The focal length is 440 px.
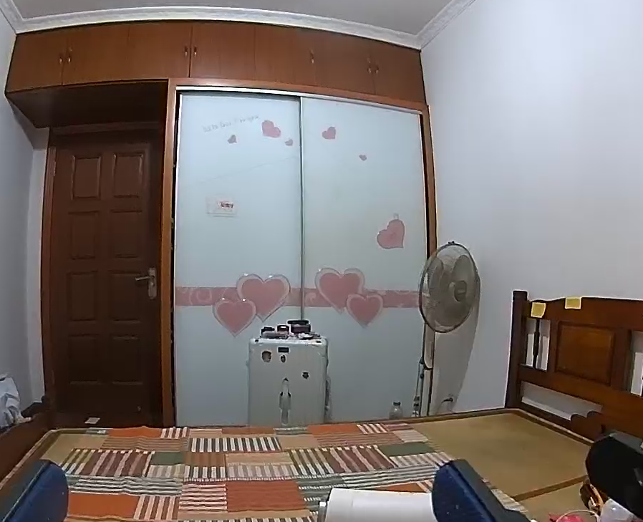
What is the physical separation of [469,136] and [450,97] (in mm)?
324

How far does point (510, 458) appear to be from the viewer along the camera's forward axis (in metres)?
1.19

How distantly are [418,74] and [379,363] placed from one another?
1.88m

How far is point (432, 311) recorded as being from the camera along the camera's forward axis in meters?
2.04

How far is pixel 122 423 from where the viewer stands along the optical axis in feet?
8.53

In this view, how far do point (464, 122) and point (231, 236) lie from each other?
1.45 meters

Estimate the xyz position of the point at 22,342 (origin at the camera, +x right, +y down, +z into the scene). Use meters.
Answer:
(-1.937, 0.472, 2.356)

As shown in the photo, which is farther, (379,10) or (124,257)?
(124,257)

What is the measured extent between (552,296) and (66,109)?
2.91m

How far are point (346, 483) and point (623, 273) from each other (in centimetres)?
118.7

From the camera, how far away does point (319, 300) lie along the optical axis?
96.30 inches

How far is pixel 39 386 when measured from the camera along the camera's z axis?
8.124 ft

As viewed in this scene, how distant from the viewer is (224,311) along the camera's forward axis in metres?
2.31

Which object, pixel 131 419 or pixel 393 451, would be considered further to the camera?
pixel 131 419

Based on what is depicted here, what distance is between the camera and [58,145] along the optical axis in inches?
104.48

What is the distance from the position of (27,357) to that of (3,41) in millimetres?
2076

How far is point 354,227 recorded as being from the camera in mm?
2529

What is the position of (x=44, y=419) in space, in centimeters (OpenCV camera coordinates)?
(-93.6, 51.6, 121.0)

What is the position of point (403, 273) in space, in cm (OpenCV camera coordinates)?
(48.7, 6.7, 259.0)

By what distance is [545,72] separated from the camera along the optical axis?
1.65 m

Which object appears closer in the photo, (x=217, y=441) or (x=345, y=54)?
(x=217, y=441)

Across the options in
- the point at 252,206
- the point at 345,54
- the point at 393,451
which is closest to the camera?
the point at 393,451

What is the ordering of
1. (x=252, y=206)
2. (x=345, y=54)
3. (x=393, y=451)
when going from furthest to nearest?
(x=345, y=54) → (x=252, y=206) → (x=393, y=451)
